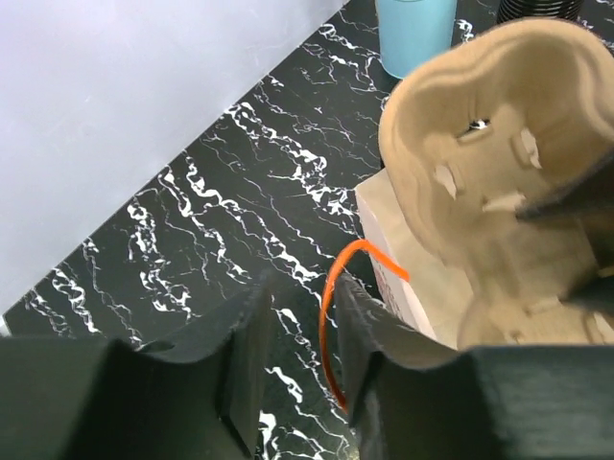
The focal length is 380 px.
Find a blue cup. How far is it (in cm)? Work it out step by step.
Location: (416, 28)
Endpoints: (380, 39), (451, 39)
Apparent span = 451 - 380 = 71 px
True span ≈ 10.0 cm
Distance = focal length * true span / apparent span = 380 * 10.0 / 71 = 53.5 cm
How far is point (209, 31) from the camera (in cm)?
52.8
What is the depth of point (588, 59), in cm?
15.7
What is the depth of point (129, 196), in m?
0.619
